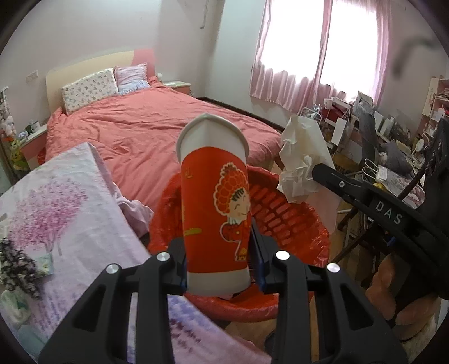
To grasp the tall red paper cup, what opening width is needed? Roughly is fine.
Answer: Something like 31 millimeters.
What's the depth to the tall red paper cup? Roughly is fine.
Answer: I'd estimate 74 millimeters.
